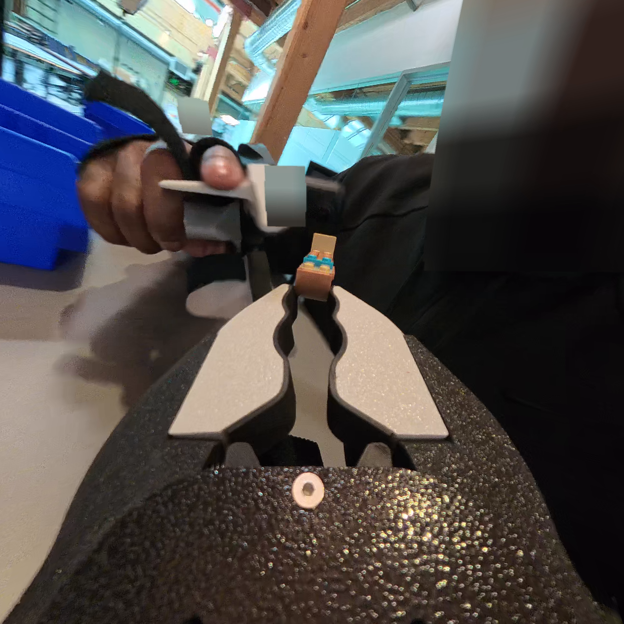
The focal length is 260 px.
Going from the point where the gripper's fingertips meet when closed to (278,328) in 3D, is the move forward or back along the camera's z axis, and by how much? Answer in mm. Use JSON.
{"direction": "back", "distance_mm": 47}

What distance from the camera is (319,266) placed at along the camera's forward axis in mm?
121

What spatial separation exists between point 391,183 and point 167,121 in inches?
11.32

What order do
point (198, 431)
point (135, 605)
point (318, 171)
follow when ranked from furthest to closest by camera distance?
point (318, 171) → point (198, 431) → point (135, 605)

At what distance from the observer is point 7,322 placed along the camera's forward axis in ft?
0.554

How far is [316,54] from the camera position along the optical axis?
1359mm

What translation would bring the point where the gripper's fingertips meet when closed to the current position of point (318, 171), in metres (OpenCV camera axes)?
(0.023, -0.467, 0.751)

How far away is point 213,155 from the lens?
137 mm

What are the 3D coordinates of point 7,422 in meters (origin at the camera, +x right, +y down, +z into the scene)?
(-0.149, 0.054, 0.128)

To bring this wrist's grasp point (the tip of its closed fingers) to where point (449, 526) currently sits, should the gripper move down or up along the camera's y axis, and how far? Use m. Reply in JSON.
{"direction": "down", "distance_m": 0.048}

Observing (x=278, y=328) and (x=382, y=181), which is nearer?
(x=278, y=328)

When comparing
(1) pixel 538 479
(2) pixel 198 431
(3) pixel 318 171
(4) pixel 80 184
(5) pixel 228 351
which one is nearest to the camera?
(2) pixel 198 431

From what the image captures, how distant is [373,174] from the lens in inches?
14.52

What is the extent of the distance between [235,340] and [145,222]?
0.426ft

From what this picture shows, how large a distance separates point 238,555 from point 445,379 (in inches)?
2.56

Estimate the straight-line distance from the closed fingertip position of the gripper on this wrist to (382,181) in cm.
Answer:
29.1

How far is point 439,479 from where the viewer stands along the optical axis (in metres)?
0.054

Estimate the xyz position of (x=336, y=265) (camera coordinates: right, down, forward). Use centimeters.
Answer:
(3.5, -6.7, 37.4)

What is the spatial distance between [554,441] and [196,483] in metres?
0.259

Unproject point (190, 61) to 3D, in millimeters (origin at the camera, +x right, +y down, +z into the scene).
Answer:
(-2257, -4638, 4855)

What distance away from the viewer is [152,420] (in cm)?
6.4

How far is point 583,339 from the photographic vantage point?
201 millimetres

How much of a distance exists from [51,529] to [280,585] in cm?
13.2

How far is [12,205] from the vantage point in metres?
0.186

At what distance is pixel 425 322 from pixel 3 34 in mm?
1607

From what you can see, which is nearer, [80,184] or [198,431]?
[198,431]
